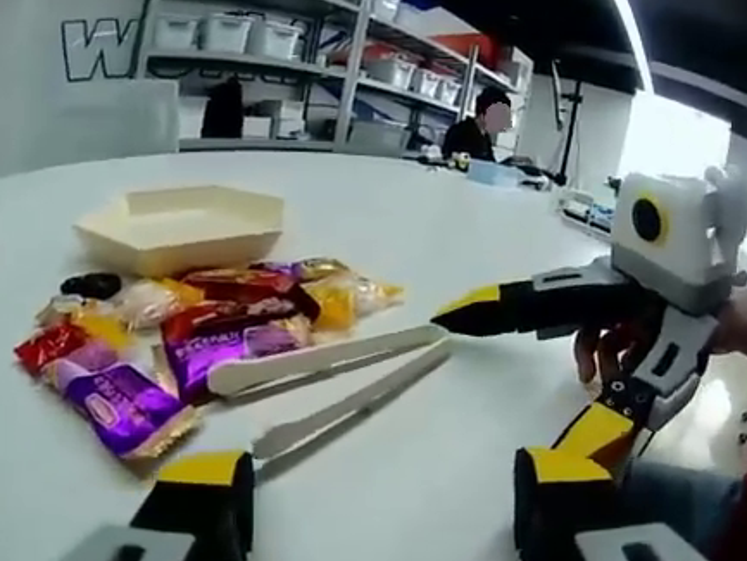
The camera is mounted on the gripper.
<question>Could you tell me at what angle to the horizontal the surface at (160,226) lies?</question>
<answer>5 degrees.</answer>
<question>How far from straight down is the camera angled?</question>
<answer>66 degrees.</answer>
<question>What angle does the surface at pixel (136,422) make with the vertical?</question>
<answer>71 degrees.</answer>
